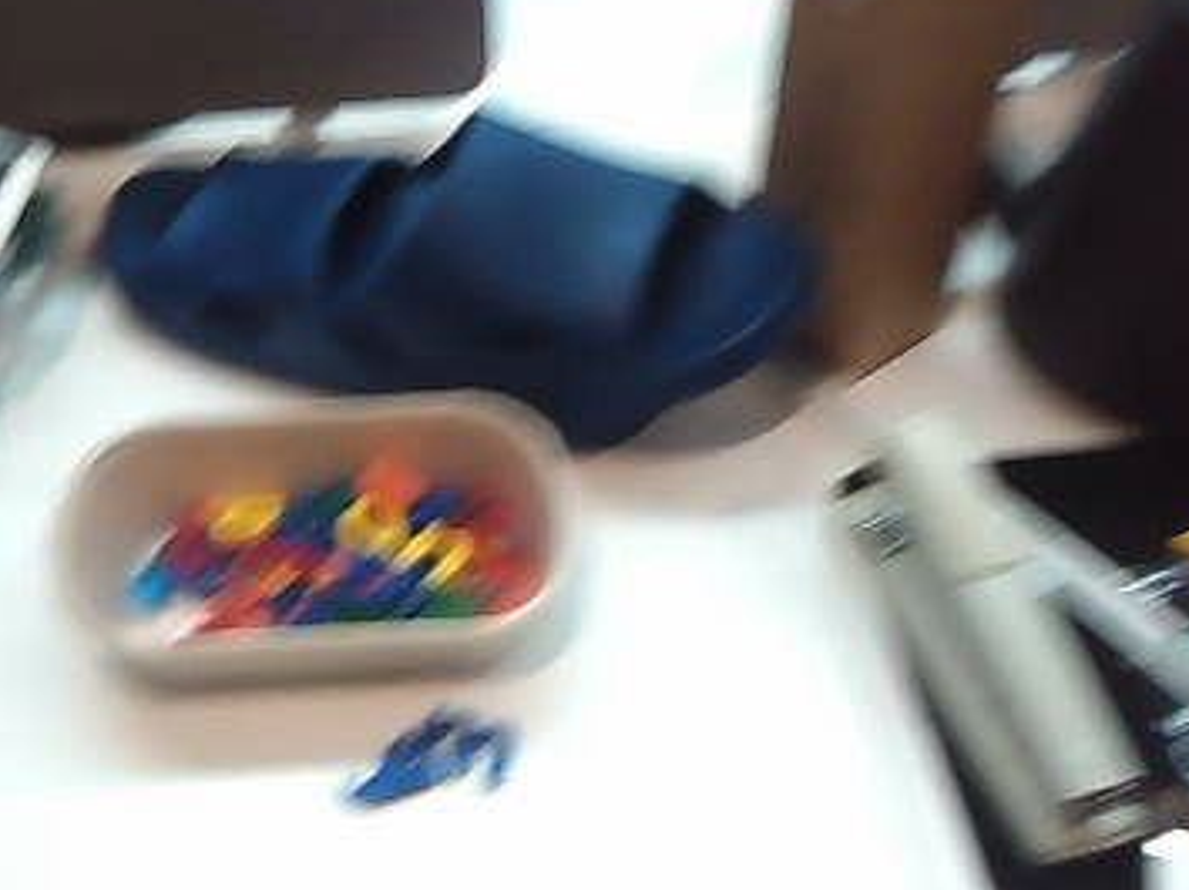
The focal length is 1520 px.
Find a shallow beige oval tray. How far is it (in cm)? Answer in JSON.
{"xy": [132, 488], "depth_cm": 60.4}
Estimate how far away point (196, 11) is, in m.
0.73
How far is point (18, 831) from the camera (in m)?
0.53
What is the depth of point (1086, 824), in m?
0.51
